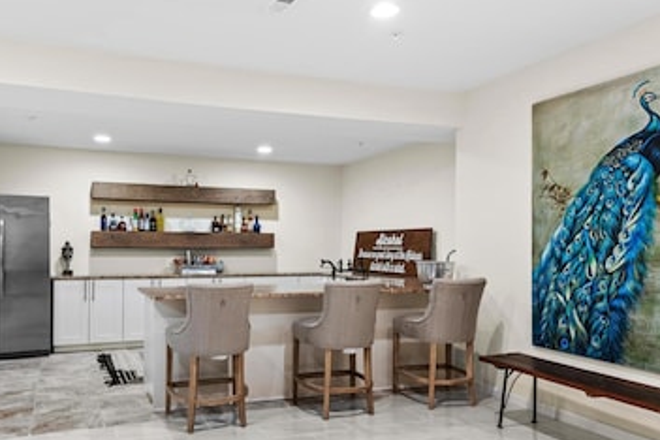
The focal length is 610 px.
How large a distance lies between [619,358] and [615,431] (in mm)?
529

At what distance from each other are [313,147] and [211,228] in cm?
196

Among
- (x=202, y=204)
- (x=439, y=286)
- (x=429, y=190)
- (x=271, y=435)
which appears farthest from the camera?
(x=202, y=204)

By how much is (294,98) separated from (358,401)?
2567mm

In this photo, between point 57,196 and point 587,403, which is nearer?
point 587,403

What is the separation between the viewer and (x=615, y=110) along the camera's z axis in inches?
168

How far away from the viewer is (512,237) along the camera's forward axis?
16.9ft

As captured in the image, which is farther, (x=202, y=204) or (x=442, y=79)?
(x=202, y=204)

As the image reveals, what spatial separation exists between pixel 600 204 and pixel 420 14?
175 centimetres

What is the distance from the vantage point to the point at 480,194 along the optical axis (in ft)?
18.1

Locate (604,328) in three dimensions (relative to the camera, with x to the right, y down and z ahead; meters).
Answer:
(1.82, 0.73, 4.18)

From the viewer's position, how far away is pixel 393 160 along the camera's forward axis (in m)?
7.92

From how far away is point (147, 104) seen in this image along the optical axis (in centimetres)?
473

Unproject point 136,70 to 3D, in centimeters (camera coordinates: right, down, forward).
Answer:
(-145, -110, 459)

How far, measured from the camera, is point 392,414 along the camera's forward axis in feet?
15.4

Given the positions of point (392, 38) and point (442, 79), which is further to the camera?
point (442, 79)

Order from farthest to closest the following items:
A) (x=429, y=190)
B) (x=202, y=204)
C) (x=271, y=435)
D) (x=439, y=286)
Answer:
(x=202, y=204), (x=429, y=190), (x=439, y=286), (x=271, y=435)

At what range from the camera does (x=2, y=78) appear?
4163 mm

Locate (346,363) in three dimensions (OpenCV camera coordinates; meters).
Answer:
(0.14, 1.29, 5.39)

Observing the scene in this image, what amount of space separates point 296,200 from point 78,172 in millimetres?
3048

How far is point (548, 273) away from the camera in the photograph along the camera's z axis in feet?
15.3

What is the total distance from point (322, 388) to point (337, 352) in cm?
50

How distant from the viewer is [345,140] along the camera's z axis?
7189 mm
